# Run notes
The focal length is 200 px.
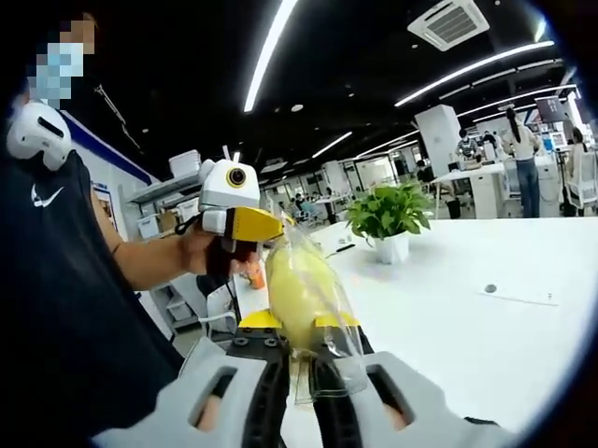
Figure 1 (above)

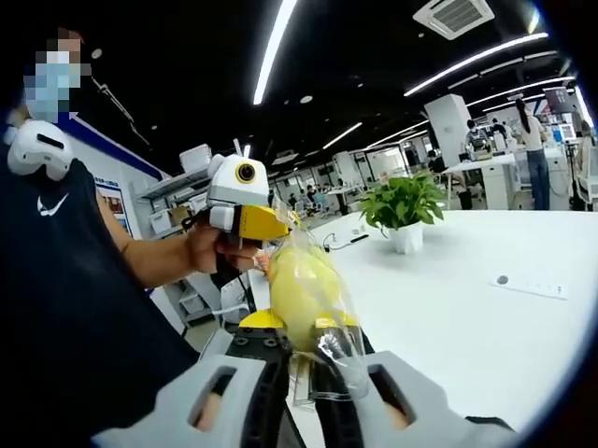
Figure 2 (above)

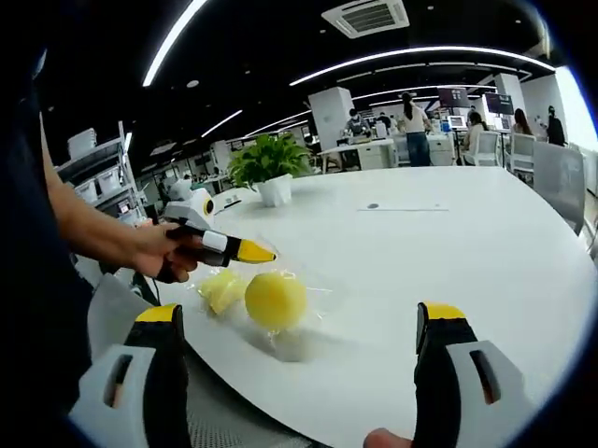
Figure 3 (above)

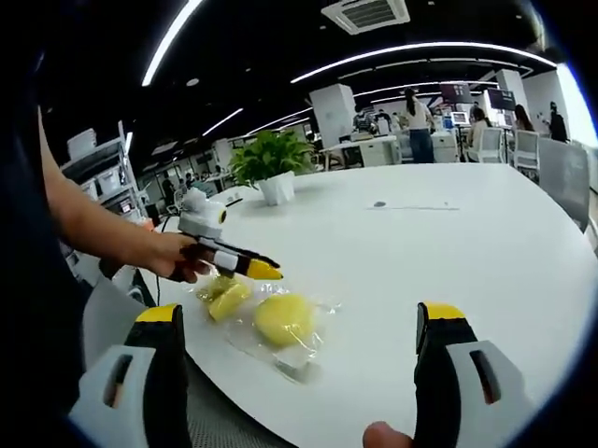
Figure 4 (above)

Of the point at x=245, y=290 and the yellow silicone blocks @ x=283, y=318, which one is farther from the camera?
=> the point at x=245, y=290
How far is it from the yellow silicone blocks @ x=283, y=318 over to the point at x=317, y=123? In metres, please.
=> about 6.13 metres
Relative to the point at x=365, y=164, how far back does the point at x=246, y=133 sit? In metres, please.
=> about 2.85 metres
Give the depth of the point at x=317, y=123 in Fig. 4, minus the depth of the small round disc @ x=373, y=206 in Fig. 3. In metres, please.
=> 4.90 metres
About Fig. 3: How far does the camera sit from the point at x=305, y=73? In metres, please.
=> about 3.47 metres
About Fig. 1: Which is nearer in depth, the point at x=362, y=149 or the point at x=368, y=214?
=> the point at x=368, y=214
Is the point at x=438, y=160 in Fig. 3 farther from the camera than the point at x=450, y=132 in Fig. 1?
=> no
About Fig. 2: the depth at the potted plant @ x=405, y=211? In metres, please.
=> about 0.63 metres
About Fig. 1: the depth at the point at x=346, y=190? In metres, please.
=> about 6.02 metres
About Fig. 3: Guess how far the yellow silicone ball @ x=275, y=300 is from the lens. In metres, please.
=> about 0.23 metres
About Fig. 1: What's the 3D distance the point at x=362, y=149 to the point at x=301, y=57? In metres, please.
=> about 4.31 metres
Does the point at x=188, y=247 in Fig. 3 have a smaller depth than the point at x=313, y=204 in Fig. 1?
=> yes
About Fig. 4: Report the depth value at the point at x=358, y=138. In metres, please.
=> about 3.70 metres
